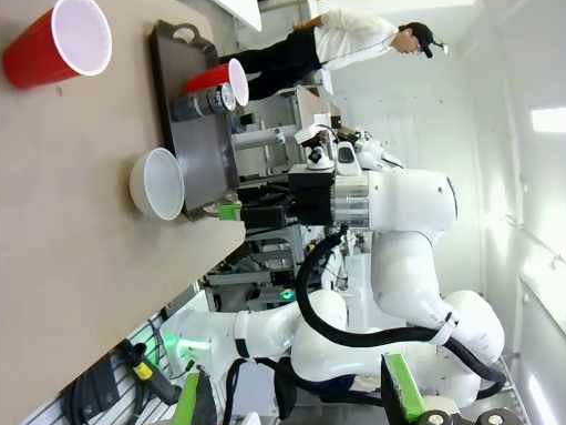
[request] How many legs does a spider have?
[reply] eight
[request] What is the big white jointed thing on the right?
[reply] a robot arm
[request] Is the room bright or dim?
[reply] bright
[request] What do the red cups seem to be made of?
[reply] plastic
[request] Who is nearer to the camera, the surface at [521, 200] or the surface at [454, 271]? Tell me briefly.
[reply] The surface at [521, 200] is closer.
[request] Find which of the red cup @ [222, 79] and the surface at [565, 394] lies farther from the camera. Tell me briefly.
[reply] My answer is the surface at [565, 394].
